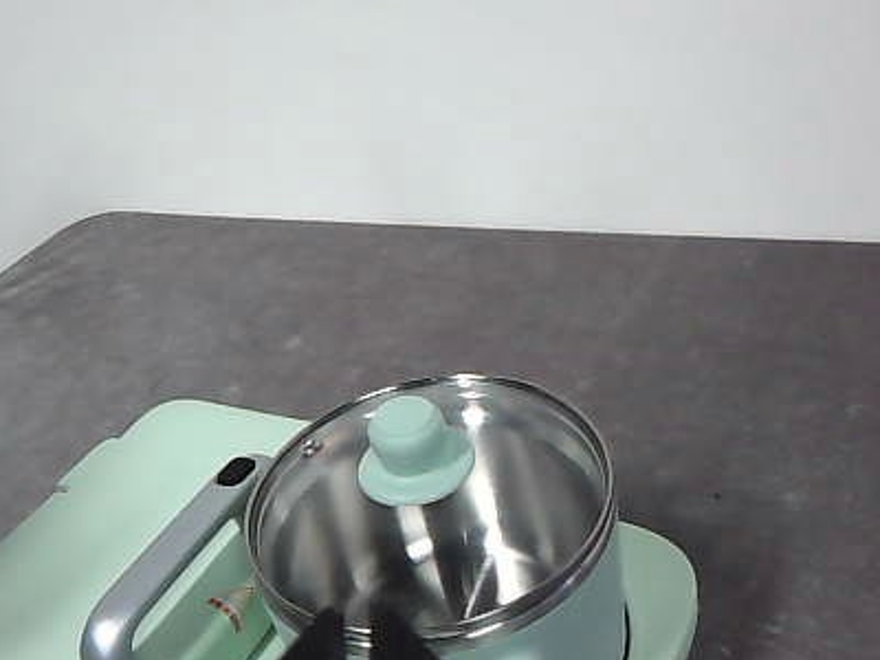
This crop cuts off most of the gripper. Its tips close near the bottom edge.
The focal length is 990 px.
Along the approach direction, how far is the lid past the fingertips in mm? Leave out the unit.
263
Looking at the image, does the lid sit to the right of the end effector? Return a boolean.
True
